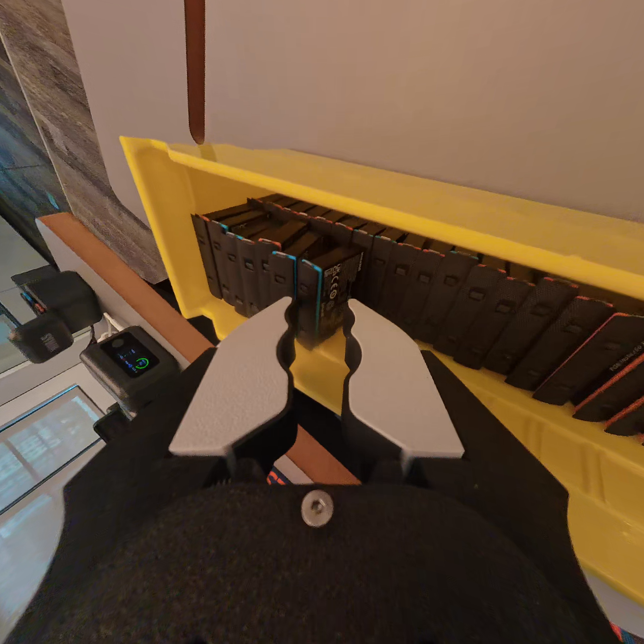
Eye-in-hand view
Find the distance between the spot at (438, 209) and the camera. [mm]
80mm
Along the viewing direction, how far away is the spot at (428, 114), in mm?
138mm
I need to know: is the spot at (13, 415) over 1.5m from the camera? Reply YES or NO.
YES
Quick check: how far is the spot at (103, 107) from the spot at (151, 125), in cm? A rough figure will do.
8cm
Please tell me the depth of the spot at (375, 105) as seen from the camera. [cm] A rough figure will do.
15cm
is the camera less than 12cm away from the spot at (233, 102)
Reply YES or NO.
NO
